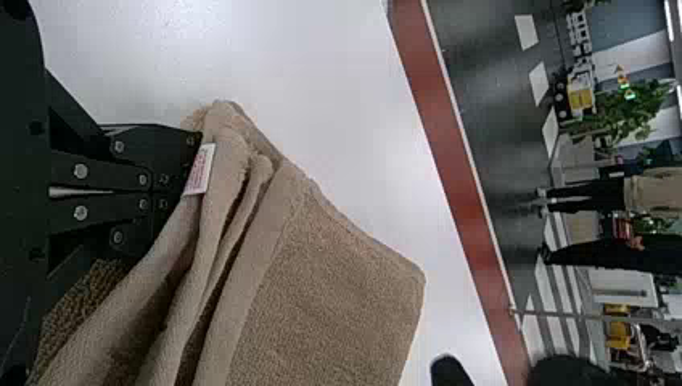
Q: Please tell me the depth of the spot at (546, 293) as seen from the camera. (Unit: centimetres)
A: 368.8 cm.
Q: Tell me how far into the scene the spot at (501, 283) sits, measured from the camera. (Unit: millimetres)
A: 2774 mm.
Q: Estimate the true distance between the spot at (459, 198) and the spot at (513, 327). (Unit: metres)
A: 1.310 m.
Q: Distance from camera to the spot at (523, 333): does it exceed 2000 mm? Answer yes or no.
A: Yes.
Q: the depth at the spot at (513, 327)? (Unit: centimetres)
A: 285.6 cm.
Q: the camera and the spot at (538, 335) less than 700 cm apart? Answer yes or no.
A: Yes.
